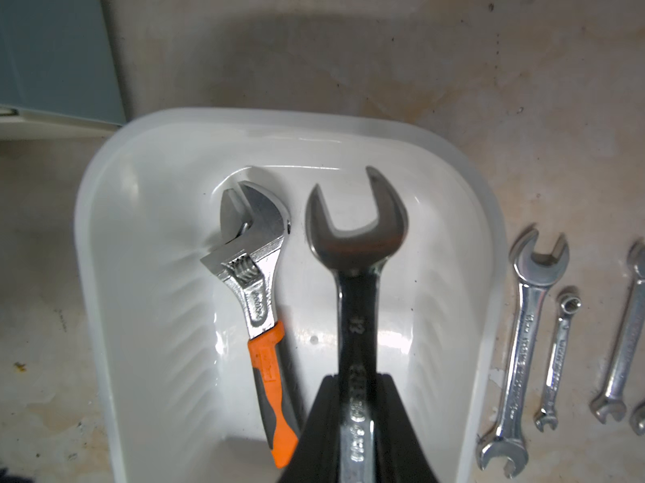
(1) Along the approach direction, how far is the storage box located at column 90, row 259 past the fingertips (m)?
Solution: Approximately 0.025 m.
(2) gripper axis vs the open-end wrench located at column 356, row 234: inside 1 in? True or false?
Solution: False.
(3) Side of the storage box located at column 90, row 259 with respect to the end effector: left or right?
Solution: For the storage box located at column 90, row 259, it's left.
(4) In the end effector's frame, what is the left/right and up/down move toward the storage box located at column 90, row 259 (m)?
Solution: Move the gripper 0.096 m left and 0.036 m up.
